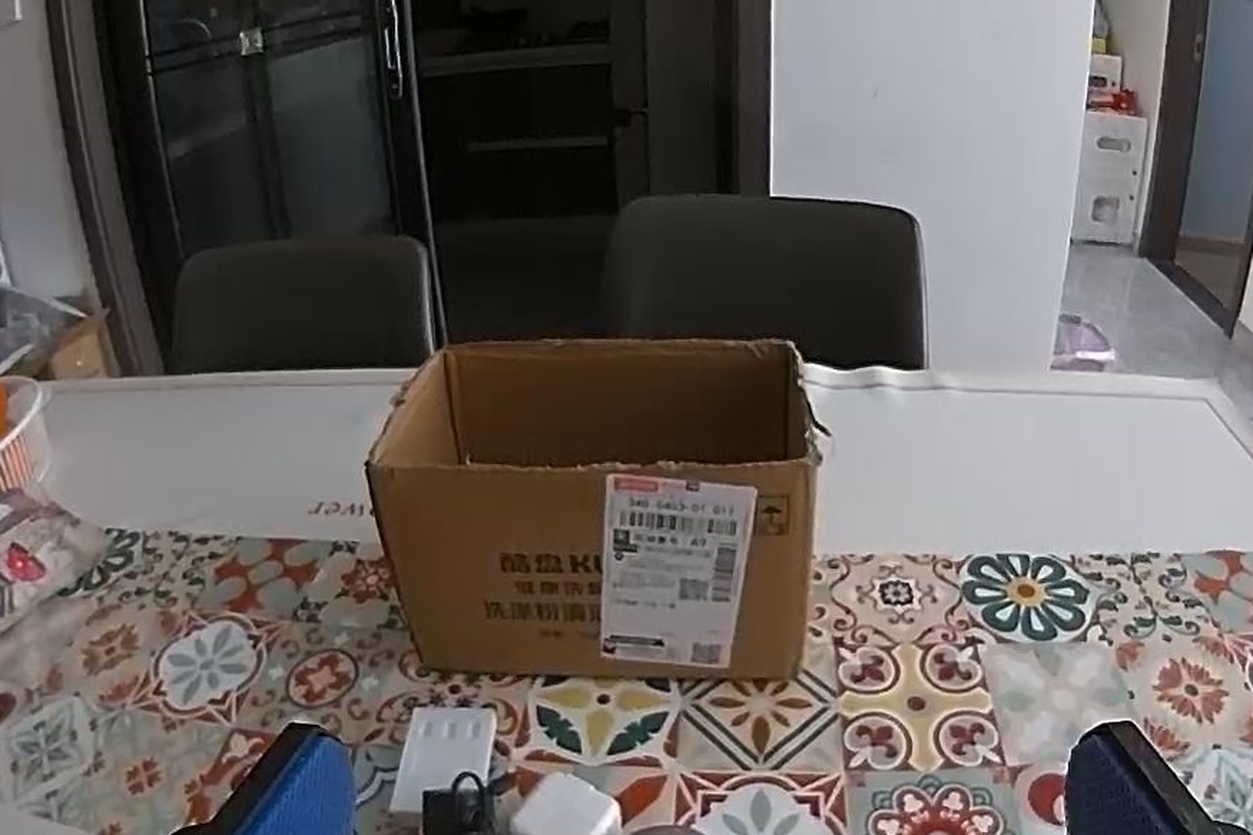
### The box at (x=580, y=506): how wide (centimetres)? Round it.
Around 24 cm.

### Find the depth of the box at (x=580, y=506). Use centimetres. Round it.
Around 45 cm.

